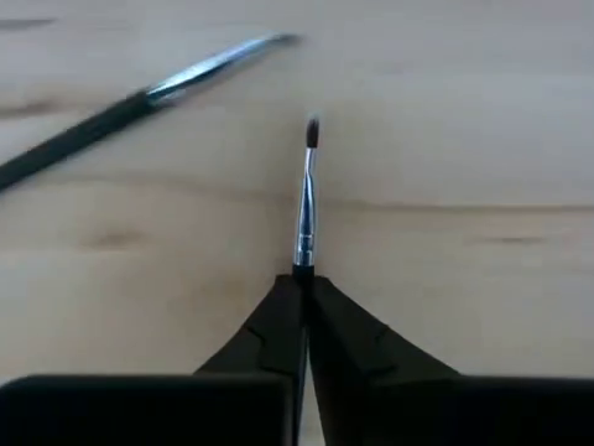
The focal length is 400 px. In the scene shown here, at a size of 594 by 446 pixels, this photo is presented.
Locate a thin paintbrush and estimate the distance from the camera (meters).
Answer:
(305,197), 0.112 meters

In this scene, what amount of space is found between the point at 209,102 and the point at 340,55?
0.119 ft

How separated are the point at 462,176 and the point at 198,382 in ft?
0.33

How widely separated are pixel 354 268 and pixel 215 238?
0.04 metres

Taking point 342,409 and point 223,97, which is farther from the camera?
point 223,97

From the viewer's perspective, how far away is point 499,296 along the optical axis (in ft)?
0.40

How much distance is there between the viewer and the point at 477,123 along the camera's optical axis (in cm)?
11.1

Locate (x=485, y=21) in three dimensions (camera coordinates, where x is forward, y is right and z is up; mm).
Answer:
(106, 48, 51)

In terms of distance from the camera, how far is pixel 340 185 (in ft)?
0.37

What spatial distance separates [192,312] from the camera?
0.384 feet

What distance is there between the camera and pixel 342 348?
0.07 meters

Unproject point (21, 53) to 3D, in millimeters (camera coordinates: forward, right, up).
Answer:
(99, -72, 44)

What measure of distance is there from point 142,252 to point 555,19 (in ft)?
0.41

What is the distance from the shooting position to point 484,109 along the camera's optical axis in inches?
4.36

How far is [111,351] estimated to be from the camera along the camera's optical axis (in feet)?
0.39

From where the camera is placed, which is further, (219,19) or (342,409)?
(219,19)

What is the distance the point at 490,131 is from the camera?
11.2 centimetres
